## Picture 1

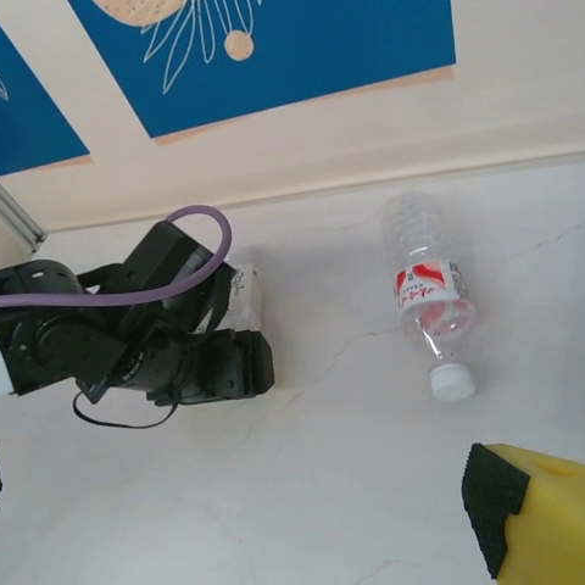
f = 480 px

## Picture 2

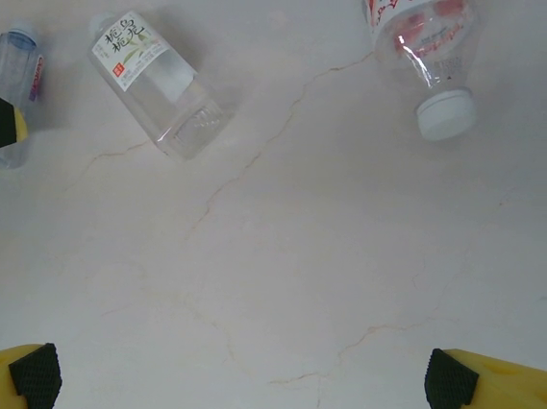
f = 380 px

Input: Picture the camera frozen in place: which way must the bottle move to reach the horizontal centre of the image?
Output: right
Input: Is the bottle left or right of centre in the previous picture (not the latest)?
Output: right
